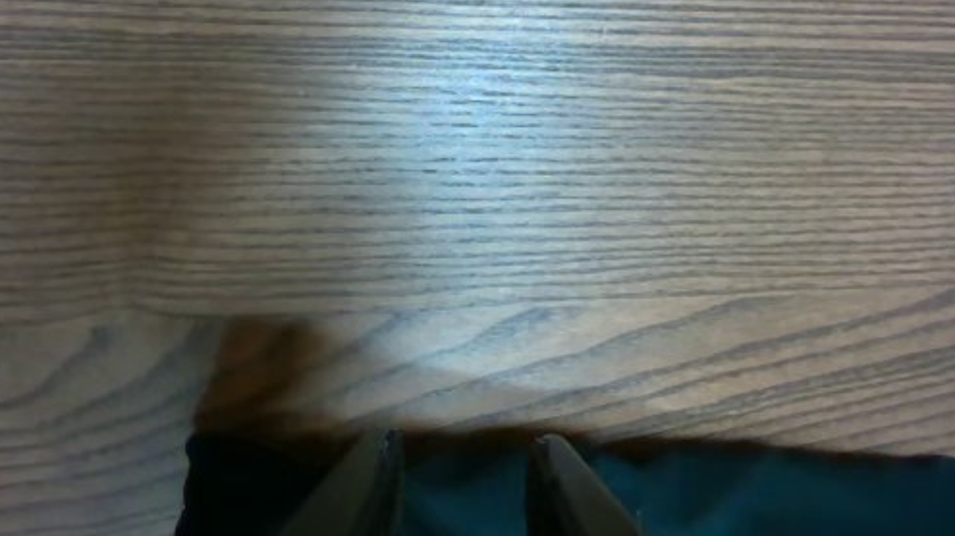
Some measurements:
gap fingertips the dark fabric at (757, 515): 22cm
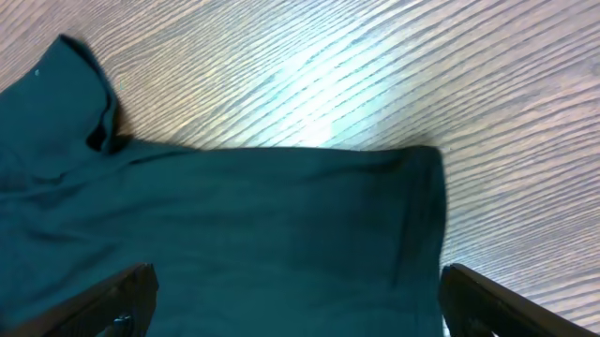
gap fingertips the dark fabric at (288, 235): 22cm
